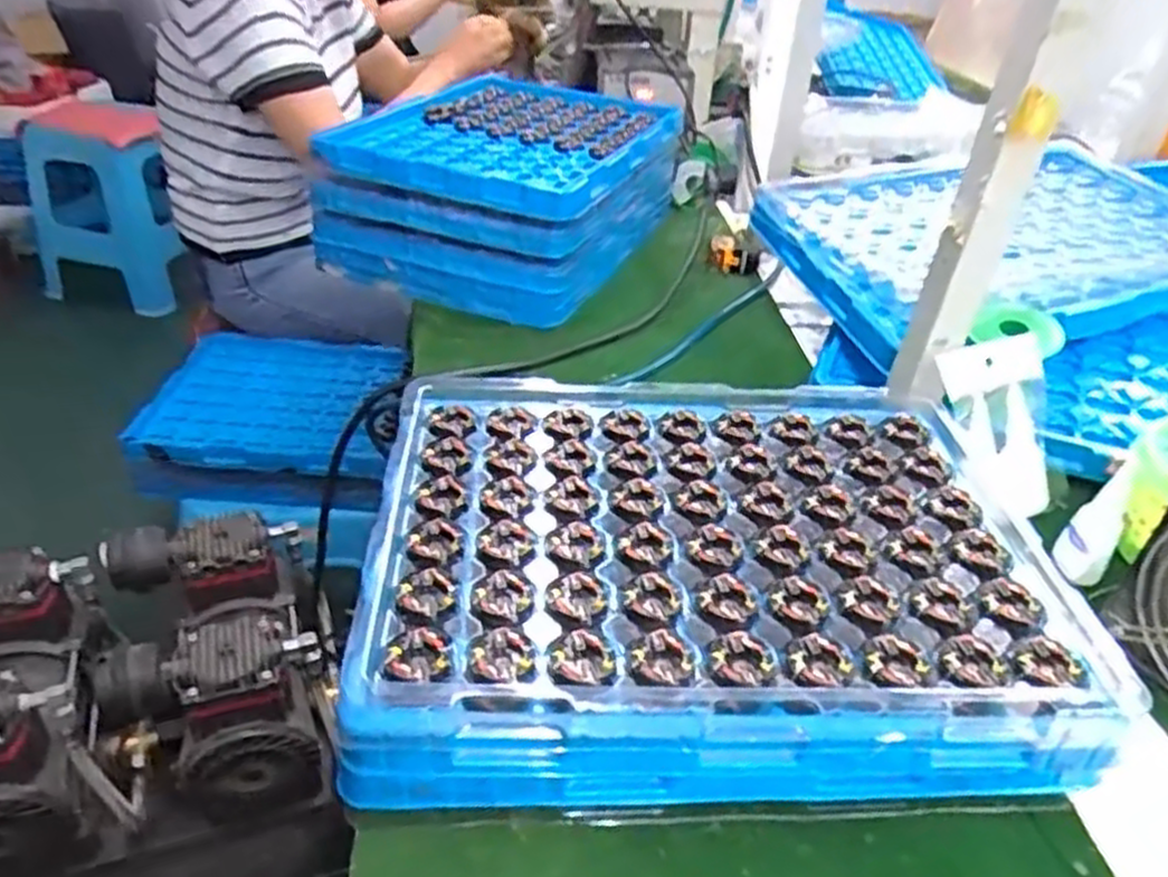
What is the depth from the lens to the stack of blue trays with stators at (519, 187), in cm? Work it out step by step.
Edges: (311, 202), (671, 202)
True size parallel to the image plane ≈ 40.2 cm
Size in pixels = 671 - 311 = 360 px
Focal length ≈ 840 px
Distance from the camera = focal length * true size / size in pixels = 840 * 40.2 / 360 = 93.8 cm
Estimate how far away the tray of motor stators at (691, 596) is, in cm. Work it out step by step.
Edges: (340, 692), (1149, 692)
True size parallel to the image plane ≈ 48.1 cm
Size in pixels = 1149 - 340 = 809 px
Distance from the camera = focal length * true size / size in pixels = 840 * 48.1 / 809 = 49.9 cm
